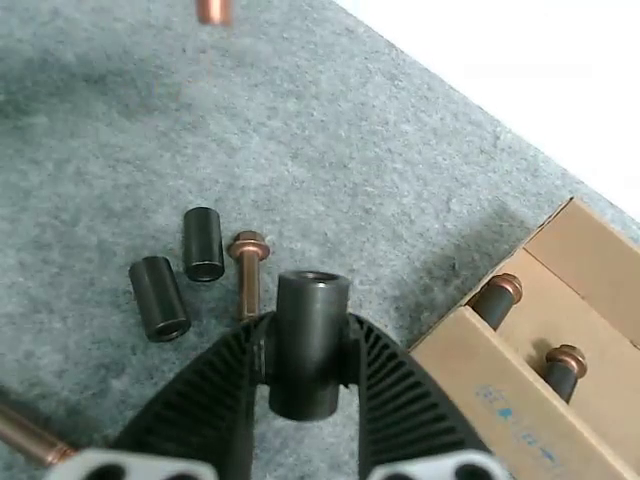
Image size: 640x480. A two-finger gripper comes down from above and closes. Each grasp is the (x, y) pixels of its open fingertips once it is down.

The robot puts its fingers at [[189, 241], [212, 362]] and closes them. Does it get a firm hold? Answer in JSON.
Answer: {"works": false, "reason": "slips"}

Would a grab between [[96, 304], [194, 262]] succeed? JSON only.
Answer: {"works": false, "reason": "blocked"}

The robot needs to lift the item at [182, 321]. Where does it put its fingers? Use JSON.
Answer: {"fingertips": [[144, 245], [168, 372]]}

